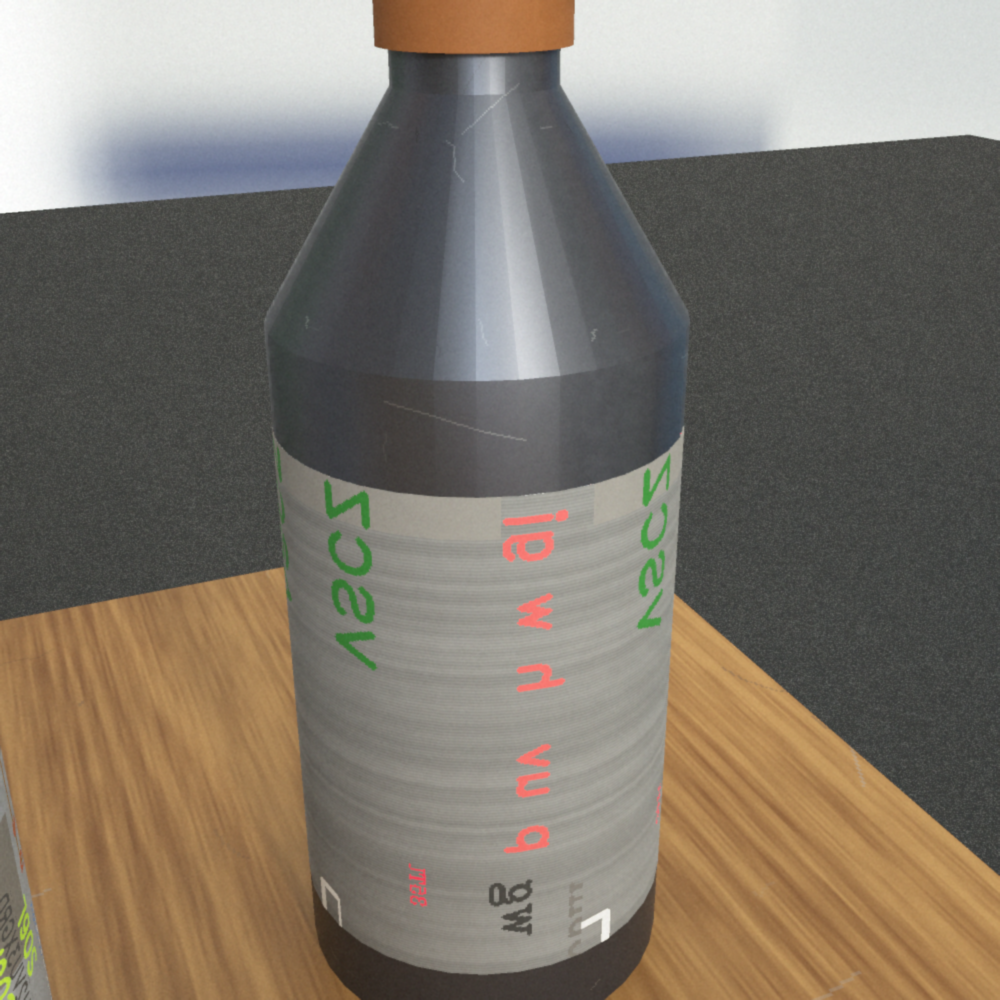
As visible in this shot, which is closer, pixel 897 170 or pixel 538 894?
pixel 538 894

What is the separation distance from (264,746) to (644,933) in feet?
0.359

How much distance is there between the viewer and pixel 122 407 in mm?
2472

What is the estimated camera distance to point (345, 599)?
7.71 inches

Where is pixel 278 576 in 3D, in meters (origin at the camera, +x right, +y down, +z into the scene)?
(-0.068, 0.024, 0.386)

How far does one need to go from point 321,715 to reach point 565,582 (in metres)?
0.052

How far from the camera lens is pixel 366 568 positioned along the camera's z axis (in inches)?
7.51

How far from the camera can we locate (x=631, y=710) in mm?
210

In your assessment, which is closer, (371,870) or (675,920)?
(371,870)

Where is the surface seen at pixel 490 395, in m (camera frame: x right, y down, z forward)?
(-0.001, -0.015, 0.175)

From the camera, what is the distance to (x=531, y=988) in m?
0.222

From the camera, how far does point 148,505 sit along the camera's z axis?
6.732ft

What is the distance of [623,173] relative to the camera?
188.38 inches

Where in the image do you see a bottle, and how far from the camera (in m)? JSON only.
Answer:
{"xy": [479, 526], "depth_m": 0.183}

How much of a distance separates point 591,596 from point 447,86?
0.257 ft

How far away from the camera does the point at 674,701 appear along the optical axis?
323mm

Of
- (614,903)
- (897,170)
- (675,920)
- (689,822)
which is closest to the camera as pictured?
(614,903)

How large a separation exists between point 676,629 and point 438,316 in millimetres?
200
